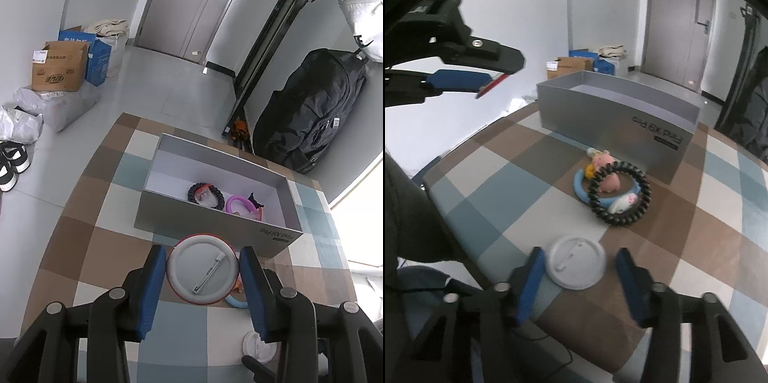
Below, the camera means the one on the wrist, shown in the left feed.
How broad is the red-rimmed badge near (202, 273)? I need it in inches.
1.6 in
